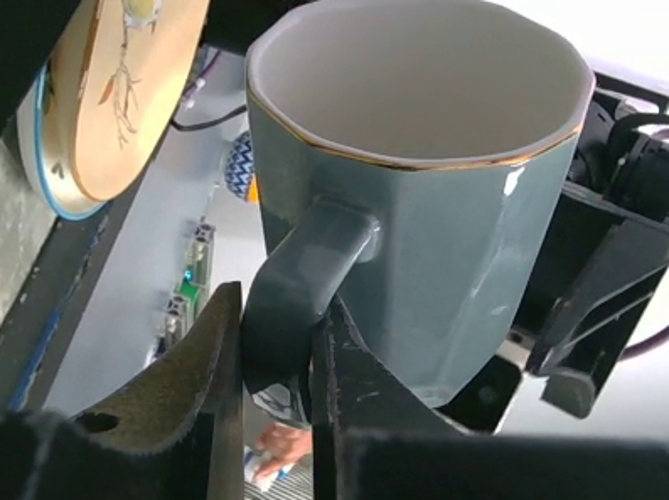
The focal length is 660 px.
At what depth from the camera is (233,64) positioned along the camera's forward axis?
798 mm

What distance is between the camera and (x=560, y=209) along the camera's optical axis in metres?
0.258

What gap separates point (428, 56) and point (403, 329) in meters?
0.066

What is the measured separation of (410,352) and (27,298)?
0.287 m

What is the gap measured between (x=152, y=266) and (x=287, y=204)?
59.9 centimetres

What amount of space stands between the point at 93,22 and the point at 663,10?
0.748 meters

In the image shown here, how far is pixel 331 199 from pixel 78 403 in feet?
1.639

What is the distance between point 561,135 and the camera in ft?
0.445

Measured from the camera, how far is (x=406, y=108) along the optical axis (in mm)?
146

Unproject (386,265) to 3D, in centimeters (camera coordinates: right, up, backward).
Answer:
(1.1, -0.3, -14.0)

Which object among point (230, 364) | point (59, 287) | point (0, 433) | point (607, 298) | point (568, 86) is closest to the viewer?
point (0, 433)

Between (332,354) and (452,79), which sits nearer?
(332,354)

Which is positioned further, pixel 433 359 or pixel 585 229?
pixel 585 229

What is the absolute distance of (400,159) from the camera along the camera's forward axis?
0.125m

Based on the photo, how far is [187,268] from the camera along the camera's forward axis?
993 mm

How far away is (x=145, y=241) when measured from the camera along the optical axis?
2.072ft

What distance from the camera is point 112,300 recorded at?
0.570 metres

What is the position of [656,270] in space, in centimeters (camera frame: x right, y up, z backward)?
(11.1, -0.7, -23.0)

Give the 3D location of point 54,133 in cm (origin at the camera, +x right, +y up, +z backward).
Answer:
(-12.2, 5.1, -28.2)

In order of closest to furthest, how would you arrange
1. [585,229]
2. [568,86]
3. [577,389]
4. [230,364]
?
[230,364] → [568,86] → [585,229] → [577,389]

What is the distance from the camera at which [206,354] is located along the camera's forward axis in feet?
0.332

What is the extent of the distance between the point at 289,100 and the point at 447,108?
35mm

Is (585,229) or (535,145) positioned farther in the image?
(585,229)
